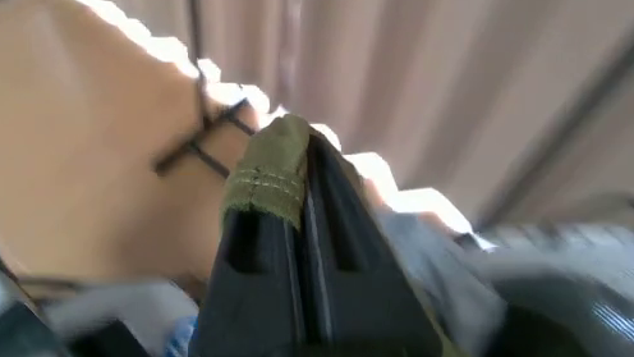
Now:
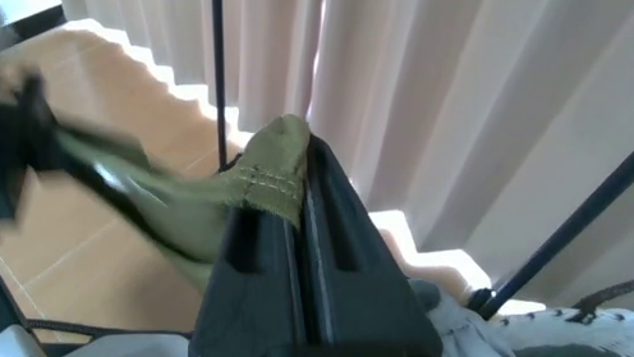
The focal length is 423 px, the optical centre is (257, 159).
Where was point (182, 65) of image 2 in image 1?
[154, 20]
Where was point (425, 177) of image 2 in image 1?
[404, 122]
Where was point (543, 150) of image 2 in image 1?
[519, 86]
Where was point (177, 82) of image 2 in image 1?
[150, 35]
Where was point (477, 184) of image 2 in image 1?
[455, 126]
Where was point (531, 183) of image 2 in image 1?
[507, 121]
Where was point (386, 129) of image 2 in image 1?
[365, 74]
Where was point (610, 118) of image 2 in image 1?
[583, 49]
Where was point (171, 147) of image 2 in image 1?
[150, 105]
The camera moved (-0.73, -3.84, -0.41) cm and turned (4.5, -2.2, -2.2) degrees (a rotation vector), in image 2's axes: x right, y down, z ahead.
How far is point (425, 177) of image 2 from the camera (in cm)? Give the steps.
In image 1: (404, 122)
Lens distortion: small
Without the rotation = (404, 122) rotated by (-4.5, 2.2, 2.2) degrees = (423, 161)
Parallax in y = 161 - 177 = -16 px
Pixels from centre = 161 - 159 = 2 px
Depth = (focal length × move down - pixels from centre × move ahead) / parallax = (423 × (-3.84) - 2 × (-0.41)) / (-16) = (-1624.32 - (-0.82)) / (-16) = -1623.5 / (-16) = 101.5 cm
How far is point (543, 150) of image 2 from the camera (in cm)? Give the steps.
In image 1: (519, 86)
Lens distortion: small
Without the rotation = (519, 86) rotated by (-4.5, 2.2, 2.2) degrees = (541, 129)
Parallax in y = 129 - 150 = -21 px
Pixels from centre = 129 - 159 = -30 px
Depth = (focal length × move down - pixels from centre × move ahead) / parallax = (423 × (-3.84) - (-30) × (-0.41)) / (-21) = (-1624.32 - 12.3) / (-21) = -1636.62 / (-21) = 77.9 cm
